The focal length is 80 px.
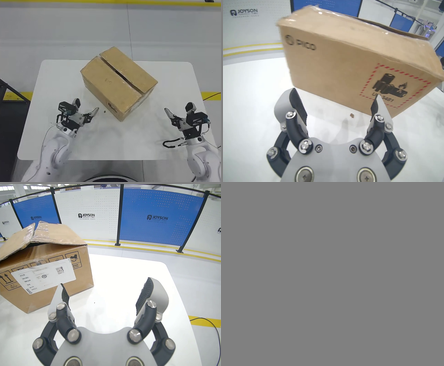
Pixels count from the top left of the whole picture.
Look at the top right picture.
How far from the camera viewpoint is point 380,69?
0.443 ft

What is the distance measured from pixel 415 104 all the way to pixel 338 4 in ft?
7.395

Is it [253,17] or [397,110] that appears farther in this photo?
[253,17]

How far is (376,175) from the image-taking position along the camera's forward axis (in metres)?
0.045

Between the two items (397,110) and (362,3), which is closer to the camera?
(397,110)

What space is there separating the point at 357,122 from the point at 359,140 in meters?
0.153

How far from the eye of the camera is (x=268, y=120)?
18.1 cm

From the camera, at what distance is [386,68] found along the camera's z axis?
130 millimetres

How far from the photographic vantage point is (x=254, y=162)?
129 mm

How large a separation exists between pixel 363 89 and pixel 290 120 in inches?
5.73

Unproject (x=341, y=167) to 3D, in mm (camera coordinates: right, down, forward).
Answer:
(4, 48, 49)

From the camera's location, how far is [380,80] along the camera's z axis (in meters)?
0.149

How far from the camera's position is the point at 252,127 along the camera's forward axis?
16.5cm

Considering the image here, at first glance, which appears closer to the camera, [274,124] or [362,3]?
[274,124]

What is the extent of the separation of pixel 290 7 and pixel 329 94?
78.58 inches

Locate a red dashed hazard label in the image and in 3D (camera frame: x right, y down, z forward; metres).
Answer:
(394, 93), at (0.115, 0.004, 0.158)

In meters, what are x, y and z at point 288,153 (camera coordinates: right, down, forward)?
(-0.044, 0.058, 0.074)

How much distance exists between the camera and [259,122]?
17.4cm
